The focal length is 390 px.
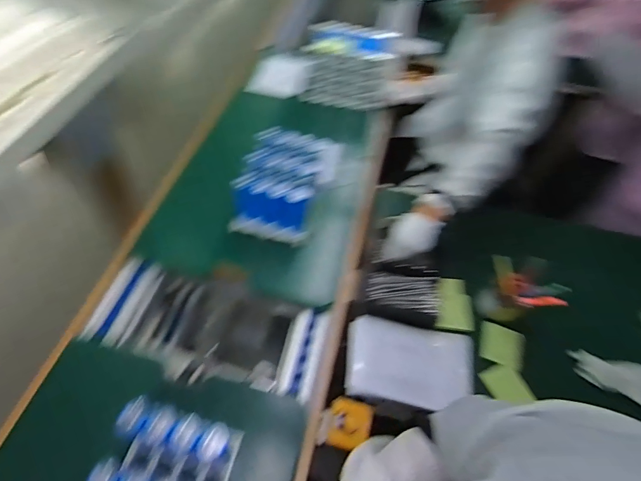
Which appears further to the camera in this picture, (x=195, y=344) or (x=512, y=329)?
(x=195, y=344)

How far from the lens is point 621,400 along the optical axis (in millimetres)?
858

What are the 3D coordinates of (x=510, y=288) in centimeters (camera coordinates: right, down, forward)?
(42.4, 10.8, 91.3)

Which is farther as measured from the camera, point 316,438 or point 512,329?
point 512,329

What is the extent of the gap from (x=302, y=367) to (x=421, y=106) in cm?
98.9

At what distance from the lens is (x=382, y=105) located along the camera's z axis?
51.23 inches

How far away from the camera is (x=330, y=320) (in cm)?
86.7

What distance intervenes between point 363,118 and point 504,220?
53.8 centimetres

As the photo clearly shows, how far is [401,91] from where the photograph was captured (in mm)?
1328

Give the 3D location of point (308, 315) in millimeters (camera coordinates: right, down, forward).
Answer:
(-30, 169, 890)

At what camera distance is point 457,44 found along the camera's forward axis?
1.309 meters

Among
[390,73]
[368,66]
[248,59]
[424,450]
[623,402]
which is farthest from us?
[390,73]

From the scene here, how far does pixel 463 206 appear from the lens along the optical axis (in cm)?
91.3

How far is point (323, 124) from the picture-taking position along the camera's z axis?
1.192 metres

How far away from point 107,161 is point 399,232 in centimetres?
67.6

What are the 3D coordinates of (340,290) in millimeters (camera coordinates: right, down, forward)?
(45, 116, 920)

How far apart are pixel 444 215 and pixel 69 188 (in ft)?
3.438

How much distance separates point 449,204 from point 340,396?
1.566 ft

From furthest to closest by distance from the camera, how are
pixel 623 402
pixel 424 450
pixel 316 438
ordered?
pixel 623 402 → pixel 316 438 → pixel 424 450

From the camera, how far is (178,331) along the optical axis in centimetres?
124.9

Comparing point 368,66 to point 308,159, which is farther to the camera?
point 368,66

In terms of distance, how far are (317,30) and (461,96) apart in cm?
49.3

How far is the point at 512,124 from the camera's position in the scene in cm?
102.6
